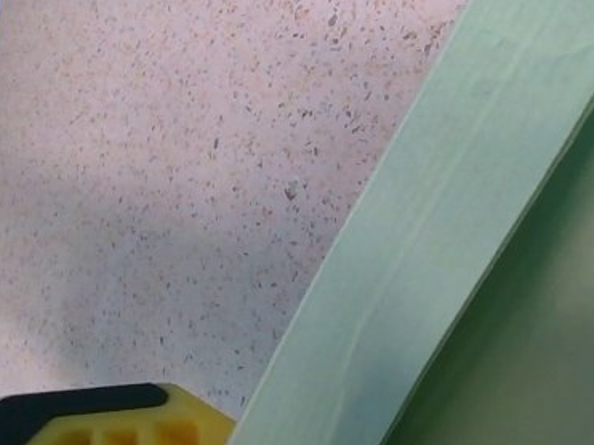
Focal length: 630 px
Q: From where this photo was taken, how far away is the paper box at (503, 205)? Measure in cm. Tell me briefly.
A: Maybe 7.2cm.
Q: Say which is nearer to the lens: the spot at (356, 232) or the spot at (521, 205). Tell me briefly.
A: The spot at (521, 205), it seems.
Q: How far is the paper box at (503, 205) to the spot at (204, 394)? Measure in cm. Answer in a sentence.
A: I'd say 24.7cm.
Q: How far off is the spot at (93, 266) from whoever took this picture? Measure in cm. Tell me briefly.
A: Maybe 39.3cm.
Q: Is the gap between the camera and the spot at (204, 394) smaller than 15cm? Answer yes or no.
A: No
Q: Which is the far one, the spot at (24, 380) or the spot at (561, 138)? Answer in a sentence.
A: I'd go with the spot at (24, 380).
